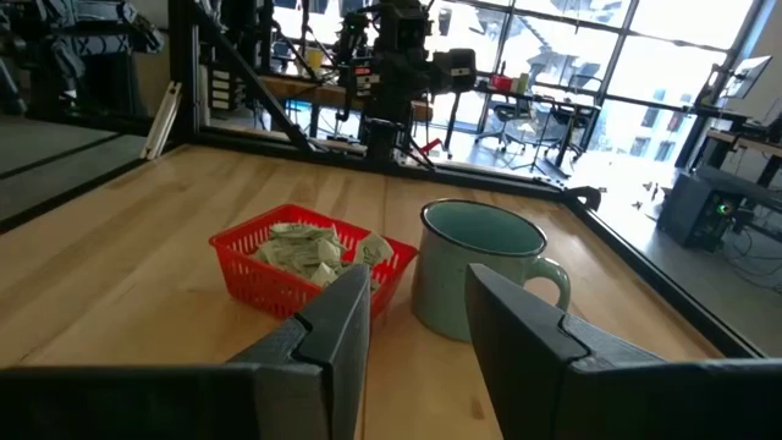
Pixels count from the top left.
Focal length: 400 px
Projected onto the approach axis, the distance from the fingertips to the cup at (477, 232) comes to 268 mm.
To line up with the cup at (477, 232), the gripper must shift right.
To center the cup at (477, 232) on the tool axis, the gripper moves 77 mm to the right and 96 mm down.
